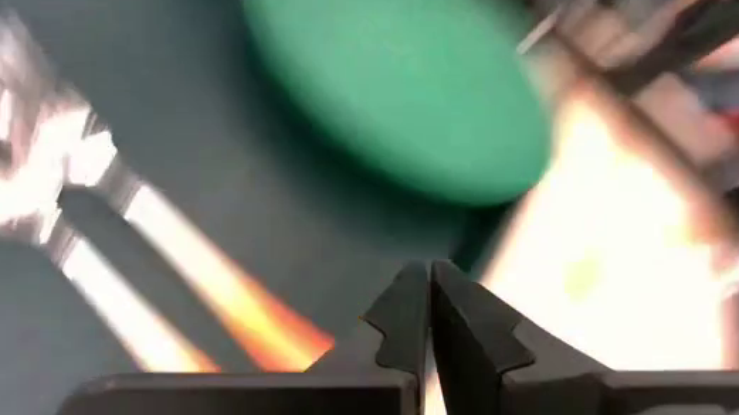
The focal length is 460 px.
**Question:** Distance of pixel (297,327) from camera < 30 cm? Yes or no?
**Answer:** Yes

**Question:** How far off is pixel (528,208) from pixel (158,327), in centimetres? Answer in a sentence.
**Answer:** It comes to 23.4 cm.

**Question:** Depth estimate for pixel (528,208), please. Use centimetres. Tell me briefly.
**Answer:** Estimated at 30.8 cm.

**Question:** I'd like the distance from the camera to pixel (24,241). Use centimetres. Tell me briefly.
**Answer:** Around 16.5 cm.

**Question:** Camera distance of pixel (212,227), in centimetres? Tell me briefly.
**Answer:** Depth: 19.9 cm.

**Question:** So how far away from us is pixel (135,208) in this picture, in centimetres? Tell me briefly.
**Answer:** 18.8 cm.

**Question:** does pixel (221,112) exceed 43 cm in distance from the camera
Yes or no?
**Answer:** No

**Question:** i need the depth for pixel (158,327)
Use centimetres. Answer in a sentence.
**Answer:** Its depth is about 17.1 cm.

